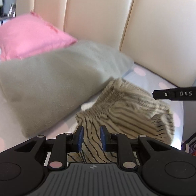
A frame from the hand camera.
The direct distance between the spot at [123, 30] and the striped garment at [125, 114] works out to 0.562 m.
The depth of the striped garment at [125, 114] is 0.258 m.
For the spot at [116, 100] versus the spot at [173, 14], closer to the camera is the spot at [116, 100].
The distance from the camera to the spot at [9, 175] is 0.040 m.
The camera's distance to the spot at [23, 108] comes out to 0.252 m.
